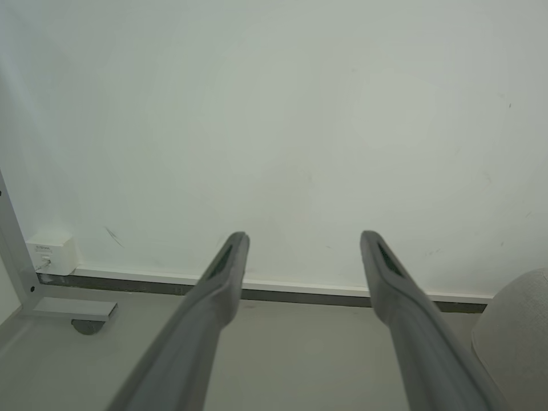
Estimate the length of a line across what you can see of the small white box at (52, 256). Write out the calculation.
True size ≈ 10.4 cm
Endpoints: (52, 232), (52, 274)
Size in pixels = 274 - 232 = 42 px
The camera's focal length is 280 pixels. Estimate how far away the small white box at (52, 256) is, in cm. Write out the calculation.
Depth = focal length · true size / size in pixels = 280 · 10.4 / 42 = 69.3 cm
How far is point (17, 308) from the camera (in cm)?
55.2
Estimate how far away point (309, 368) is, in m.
0.64
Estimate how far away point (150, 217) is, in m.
0.66
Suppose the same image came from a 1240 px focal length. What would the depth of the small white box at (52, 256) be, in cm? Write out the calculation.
Depth = focal length · true size / size in pixels = 1240 · 10.4 / 42 = 307.0 cm
